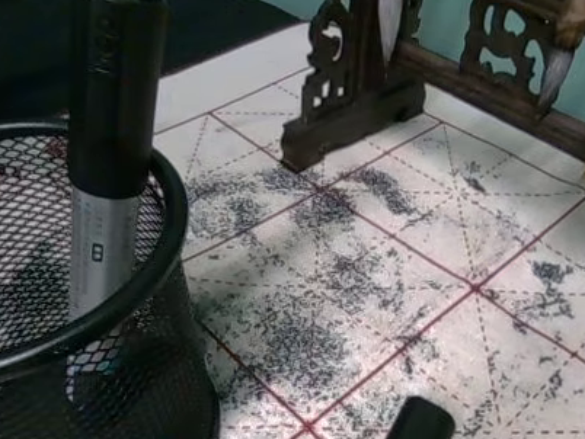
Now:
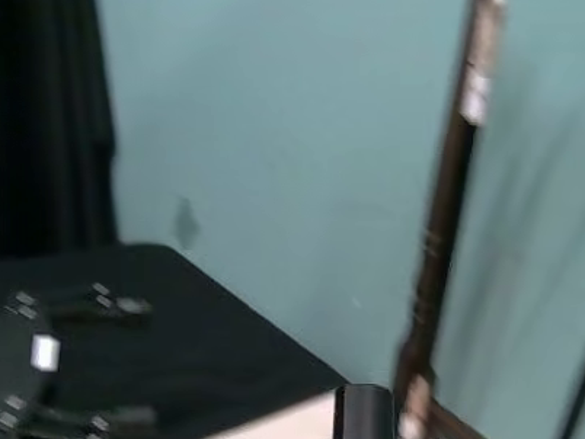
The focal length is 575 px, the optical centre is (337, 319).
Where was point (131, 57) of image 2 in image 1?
out of view
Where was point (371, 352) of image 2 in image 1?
hidden
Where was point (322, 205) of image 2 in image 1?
out of view
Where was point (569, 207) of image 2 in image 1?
out of view
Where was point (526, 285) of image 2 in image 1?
out of view
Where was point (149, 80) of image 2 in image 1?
out of view
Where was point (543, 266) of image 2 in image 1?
out of view
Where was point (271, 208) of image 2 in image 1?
out of view
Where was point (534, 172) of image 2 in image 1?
out of view
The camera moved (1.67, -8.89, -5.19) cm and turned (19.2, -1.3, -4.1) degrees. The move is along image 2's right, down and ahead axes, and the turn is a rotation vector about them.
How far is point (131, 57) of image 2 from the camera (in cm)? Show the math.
In image 1: out of view, so can't triangulate
Depth ≈ 96.1 cm
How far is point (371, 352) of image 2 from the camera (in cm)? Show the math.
In image 1: hidden, so can't triangulate
Depth ≈ 70.3 cm
